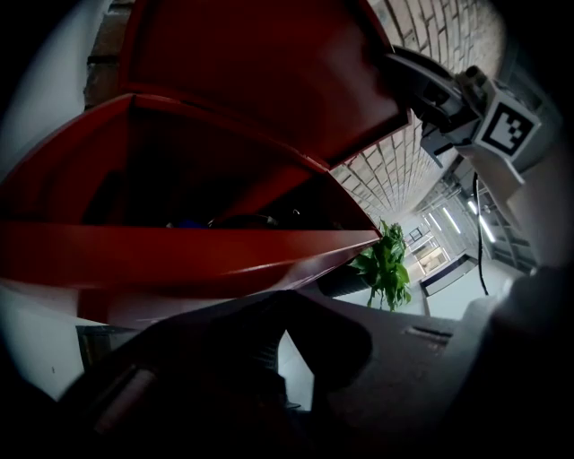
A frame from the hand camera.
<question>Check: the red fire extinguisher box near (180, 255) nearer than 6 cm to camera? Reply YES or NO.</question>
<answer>YES</answer>
